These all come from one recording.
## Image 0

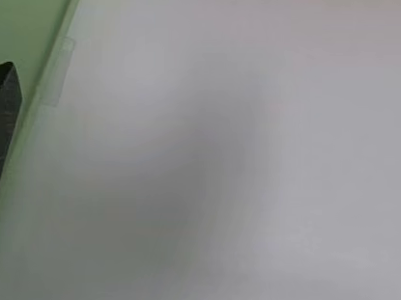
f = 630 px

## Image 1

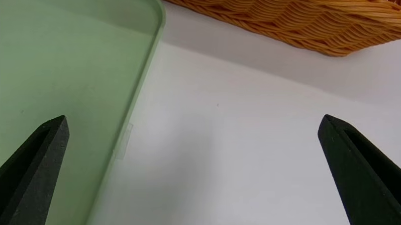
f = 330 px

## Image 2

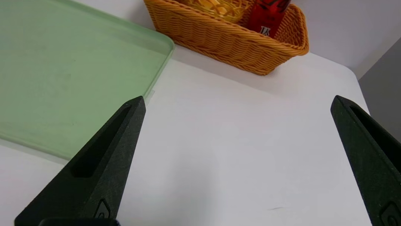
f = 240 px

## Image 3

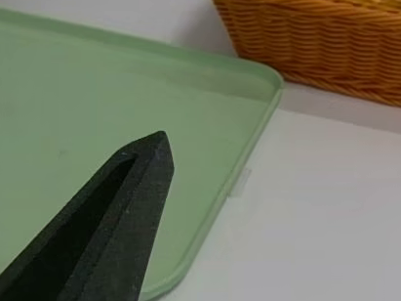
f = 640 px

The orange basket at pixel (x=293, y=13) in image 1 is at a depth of 27.7 centimetres.
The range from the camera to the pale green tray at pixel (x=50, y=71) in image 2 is 33.2 centimetres.
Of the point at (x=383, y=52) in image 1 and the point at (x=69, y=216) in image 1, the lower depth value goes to the point at (x=69, y=216) in image 1.
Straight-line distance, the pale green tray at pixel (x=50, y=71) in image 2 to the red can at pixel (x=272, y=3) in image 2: 34.1 centimetres.
